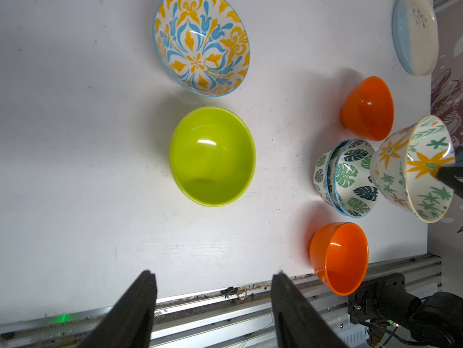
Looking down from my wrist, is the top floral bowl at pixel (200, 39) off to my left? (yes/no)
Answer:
Yes.
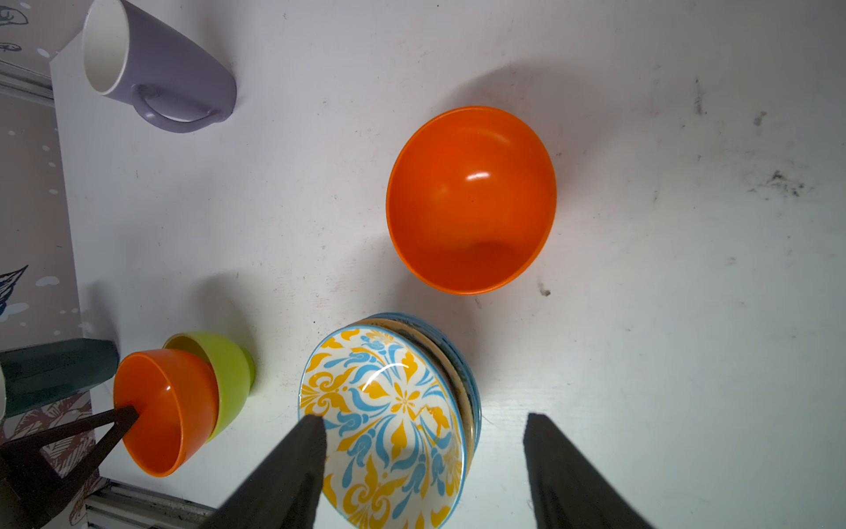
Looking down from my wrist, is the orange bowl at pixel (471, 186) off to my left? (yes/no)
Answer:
No.
